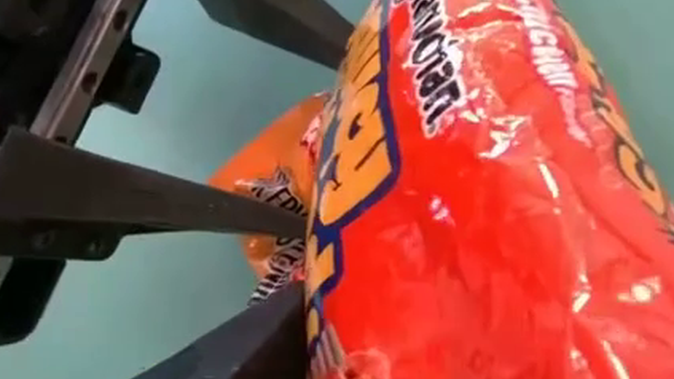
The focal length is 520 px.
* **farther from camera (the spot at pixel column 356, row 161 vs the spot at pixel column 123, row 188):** The spot at pixel column 123, row 188.
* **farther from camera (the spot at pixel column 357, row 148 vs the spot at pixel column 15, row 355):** The spot at pixel column 15, row 355.
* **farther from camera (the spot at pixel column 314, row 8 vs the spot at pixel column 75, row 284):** The spot at pixel column 75, row 284.
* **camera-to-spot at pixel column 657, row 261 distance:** 57 millimetres.
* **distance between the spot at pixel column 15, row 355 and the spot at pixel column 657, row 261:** 286 millimetres.
